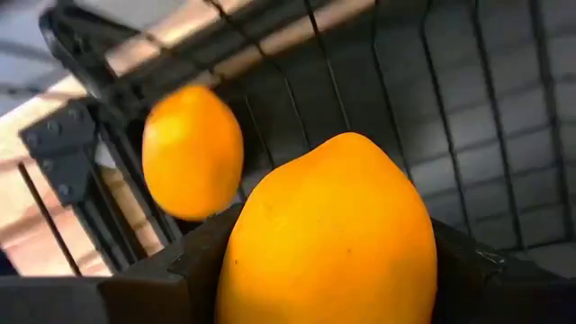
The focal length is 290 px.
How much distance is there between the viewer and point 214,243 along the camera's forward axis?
74 mm

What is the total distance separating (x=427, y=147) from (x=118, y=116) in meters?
0.204

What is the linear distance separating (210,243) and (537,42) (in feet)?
0.665

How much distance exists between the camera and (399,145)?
0.618 feet

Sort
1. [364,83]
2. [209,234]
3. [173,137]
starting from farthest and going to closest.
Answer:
1. [364,83]
2. [173,137]
3. [209,234]

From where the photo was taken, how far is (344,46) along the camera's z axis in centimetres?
18.0

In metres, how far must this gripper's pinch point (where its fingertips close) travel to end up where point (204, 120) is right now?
0.085

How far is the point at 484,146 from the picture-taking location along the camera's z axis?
0.589 feet

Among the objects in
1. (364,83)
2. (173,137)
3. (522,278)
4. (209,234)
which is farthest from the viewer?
(364,83)

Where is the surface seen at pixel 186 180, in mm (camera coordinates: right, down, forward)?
(-58, 8, 161)

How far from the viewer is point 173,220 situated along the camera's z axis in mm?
213

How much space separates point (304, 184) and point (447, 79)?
148 mm

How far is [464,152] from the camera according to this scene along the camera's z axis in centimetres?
18.2

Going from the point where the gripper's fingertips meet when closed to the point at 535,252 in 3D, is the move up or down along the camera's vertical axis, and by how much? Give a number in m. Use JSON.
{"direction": "down", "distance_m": 0.038}

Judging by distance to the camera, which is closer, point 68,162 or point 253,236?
point 253,236

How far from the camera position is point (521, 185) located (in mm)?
182

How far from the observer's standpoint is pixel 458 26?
0.167m

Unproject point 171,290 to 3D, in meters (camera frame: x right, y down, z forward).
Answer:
(-0.022, 0.023, 0.054)

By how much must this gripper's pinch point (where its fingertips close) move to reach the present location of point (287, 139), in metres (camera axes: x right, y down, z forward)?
(-0.012, -0.036, 0.090)

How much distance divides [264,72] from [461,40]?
0.120 meters

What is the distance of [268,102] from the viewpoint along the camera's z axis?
19.6cm

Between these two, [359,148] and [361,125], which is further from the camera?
[361,125]

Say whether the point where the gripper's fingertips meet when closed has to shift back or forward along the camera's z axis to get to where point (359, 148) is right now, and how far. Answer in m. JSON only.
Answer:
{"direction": "back", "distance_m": 0.027}

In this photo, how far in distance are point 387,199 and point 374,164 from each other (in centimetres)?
1.1

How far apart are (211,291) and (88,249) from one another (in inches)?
9.37

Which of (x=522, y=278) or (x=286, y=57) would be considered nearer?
(x=522, y=278)

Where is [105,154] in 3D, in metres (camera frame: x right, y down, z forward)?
(-0.128, -0.007, 0.200)
